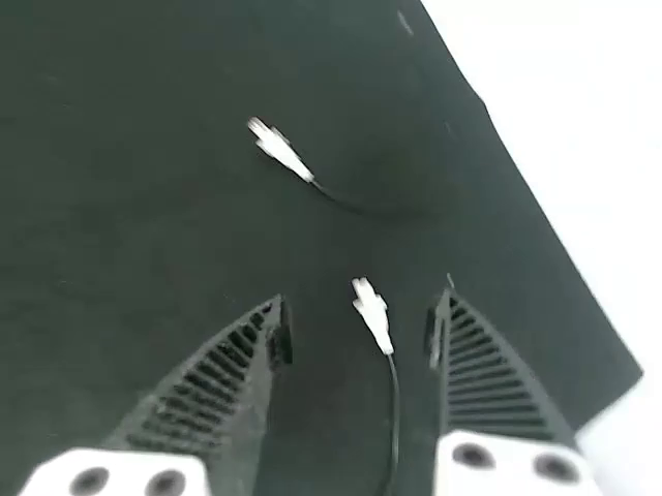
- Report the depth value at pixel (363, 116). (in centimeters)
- roughly 39.9 centimeters
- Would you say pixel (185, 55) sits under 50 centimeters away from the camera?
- yes
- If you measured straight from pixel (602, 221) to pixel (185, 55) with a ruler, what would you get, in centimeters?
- roughly 40.0 centimeters
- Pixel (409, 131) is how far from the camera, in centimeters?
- roughly 41.0 centimeters
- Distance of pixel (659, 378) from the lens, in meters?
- roughly 0.445 meters
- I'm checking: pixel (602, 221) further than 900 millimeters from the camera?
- no
